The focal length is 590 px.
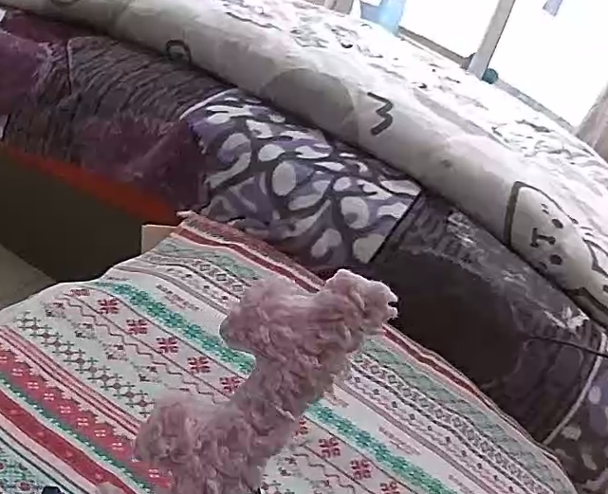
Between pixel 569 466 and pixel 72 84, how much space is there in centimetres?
73.4

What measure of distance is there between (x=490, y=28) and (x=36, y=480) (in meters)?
2.615

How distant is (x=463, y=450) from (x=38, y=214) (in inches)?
24.67

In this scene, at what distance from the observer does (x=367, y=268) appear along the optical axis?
0.600 meters

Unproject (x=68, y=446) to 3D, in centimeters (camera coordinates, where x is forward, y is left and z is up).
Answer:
(32.2, 14.2, -12.1)

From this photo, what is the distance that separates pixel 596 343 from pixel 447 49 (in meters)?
2.255

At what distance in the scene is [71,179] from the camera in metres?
0.703

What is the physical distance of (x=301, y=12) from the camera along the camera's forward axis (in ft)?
4.999

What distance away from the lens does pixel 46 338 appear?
386mm

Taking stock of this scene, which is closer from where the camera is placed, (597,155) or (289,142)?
(289,142)

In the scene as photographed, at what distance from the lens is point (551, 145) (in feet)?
4.261

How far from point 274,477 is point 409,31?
2.569 meters

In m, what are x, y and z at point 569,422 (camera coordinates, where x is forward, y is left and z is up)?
(0.557, -0.290, -0.165)

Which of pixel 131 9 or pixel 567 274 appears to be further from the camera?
pixel 131 9

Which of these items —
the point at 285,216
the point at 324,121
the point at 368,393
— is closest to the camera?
the point at 368,393

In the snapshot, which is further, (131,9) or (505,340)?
(131,9)

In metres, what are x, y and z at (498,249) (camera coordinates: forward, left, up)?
(0.631, -0.218, 0.004)

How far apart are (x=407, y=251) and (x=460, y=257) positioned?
0.058 metres

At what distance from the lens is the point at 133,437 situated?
0.348m

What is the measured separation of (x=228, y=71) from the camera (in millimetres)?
741

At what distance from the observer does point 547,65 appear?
2.386 metres

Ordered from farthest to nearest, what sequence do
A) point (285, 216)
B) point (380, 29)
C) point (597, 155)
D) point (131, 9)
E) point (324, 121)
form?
point (380, 29)
point (597, 155)
point (131, 9)
point (324, 121)
point (285, 216)

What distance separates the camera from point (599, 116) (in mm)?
2178
